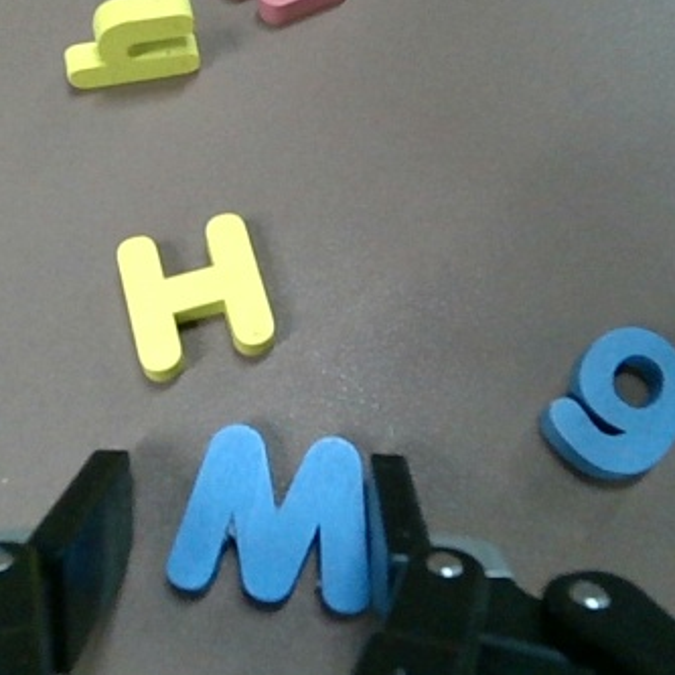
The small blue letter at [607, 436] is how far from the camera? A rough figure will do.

159 millimetres.

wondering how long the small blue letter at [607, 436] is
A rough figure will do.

33 millimetres.

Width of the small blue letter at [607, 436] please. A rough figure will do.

23 millimetres.

